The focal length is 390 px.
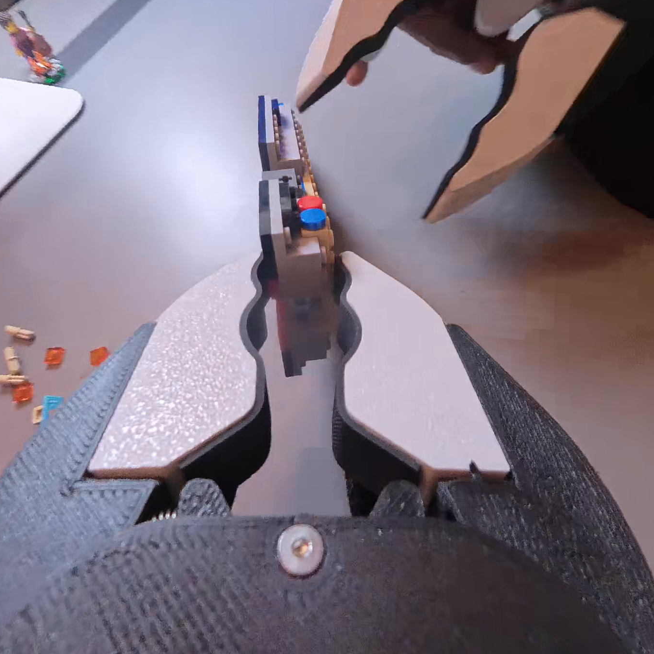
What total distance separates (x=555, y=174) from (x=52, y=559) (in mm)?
267

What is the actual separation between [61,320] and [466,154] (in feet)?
0.752

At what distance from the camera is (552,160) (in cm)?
22.8

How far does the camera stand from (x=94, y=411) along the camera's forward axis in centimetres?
7.2

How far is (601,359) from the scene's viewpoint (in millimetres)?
181

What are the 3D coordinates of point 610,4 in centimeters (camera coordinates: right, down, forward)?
(9.8, -11.3, 13.0)

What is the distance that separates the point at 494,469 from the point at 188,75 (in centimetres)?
36.6

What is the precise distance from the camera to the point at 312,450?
0.177 metres

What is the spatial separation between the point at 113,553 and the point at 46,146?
0.351 meters

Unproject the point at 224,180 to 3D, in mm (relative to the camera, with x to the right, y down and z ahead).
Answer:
(-70, -100, 249)

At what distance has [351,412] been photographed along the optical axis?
0.075 meters

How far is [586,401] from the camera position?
0.175 m

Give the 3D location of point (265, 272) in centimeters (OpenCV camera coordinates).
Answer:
(-1.9, -1.7, 11.4)

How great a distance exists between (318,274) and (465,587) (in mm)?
79

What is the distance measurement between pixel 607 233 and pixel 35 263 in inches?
13.10

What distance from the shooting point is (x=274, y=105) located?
0.173 m

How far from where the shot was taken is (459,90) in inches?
10.30

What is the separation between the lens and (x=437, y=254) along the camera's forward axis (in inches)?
8.26
